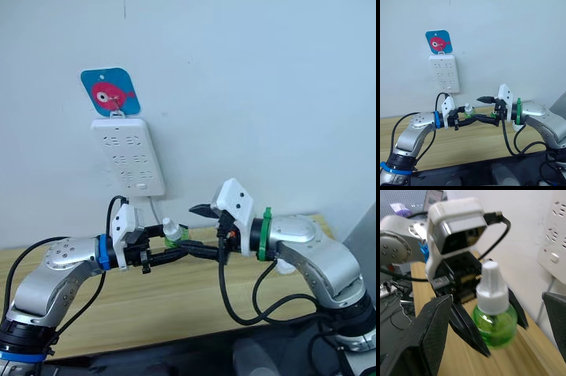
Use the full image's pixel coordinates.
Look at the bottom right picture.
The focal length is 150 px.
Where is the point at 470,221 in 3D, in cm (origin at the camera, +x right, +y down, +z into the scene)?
(-0.2, -5.0, 12.4)

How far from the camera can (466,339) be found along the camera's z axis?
0.443ft

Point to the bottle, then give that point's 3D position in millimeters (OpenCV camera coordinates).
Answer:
[495, 321], at (19, 34, 131)

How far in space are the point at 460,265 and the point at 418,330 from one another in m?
0.108

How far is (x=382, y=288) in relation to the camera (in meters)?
1.455

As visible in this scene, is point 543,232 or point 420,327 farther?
point 543,232

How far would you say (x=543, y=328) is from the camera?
14.78 inches

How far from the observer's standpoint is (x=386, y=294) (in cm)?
142.2

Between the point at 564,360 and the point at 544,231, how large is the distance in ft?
0.754

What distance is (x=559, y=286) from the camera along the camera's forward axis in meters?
0.285

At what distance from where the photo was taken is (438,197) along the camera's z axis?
41.21 inches

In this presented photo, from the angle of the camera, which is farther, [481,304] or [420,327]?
[481,304]

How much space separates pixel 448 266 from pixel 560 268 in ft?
0.612

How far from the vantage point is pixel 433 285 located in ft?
0.528

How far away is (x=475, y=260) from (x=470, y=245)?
1.9 cm

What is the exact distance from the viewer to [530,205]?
298 mm

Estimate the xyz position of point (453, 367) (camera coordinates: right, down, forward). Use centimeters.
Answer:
(-4.0, 17.8, 32.3)

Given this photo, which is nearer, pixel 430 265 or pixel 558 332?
pixel 558 332
